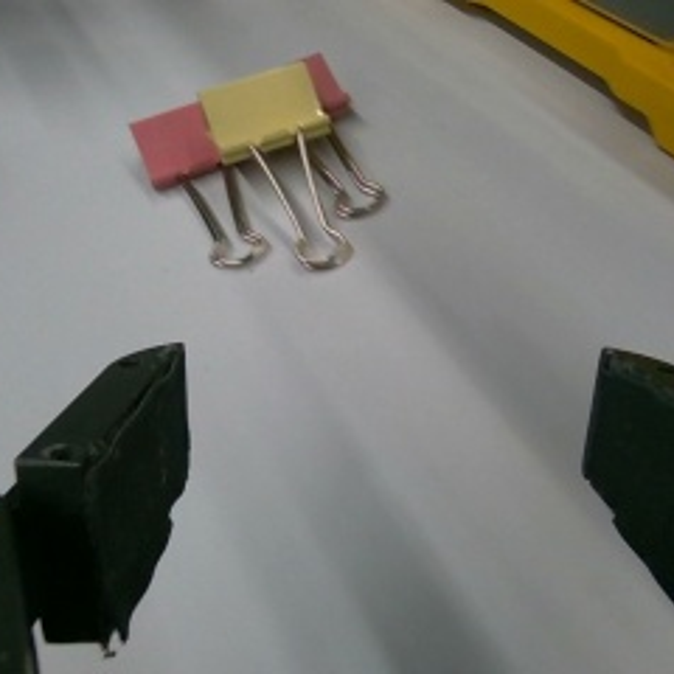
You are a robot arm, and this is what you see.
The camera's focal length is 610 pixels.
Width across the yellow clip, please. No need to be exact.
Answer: 3 centimetres
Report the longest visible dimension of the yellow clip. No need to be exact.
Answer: 4 centimetres
